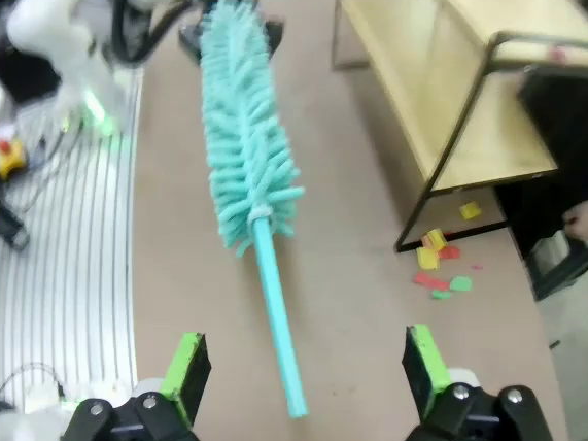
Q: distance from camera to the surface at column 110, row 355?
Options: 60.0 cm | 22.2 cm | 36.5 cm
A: 60.0 cm
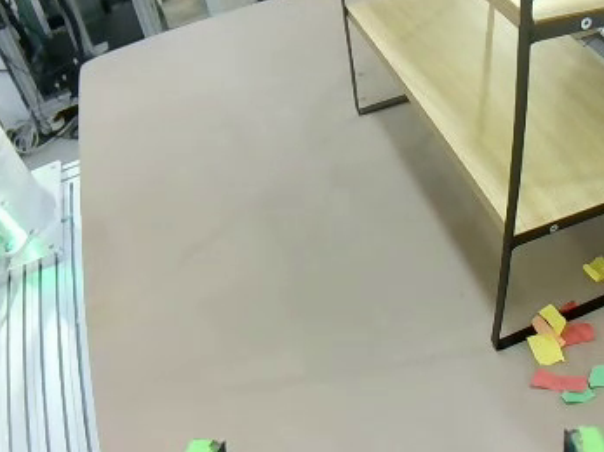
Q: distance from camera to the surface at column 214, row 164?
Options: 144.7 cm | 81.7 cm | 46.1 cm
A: 81.7 cm
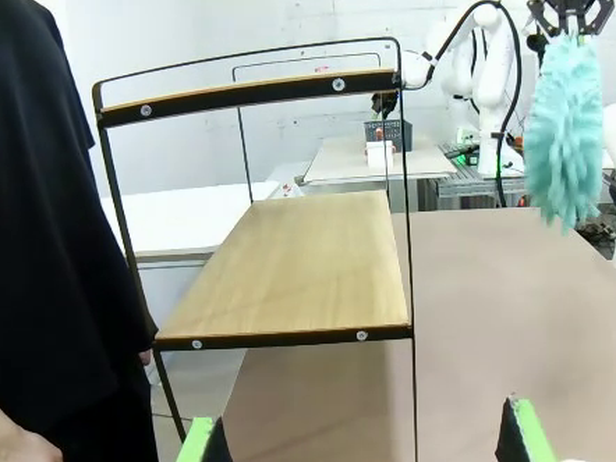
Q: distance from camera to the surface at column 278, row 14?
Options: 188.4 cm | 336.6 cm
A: 336.6 cm
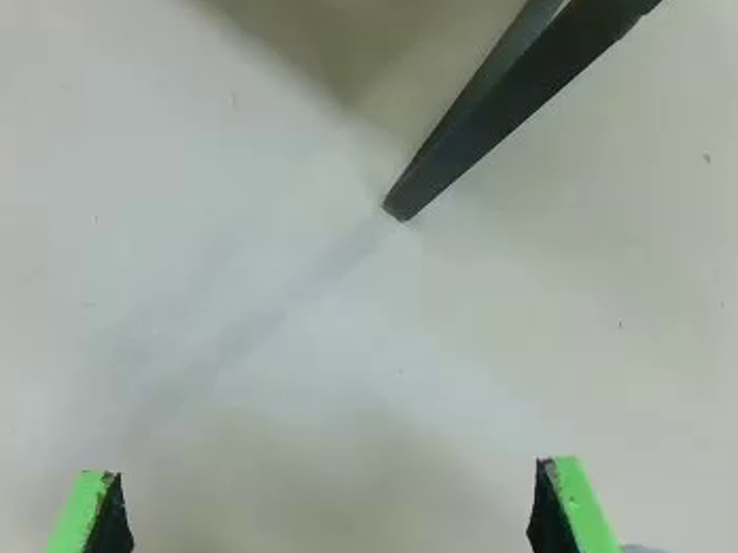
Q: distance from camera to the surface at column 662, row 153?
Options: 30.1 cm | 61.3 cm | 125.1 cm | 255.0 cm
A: 30.1 cm
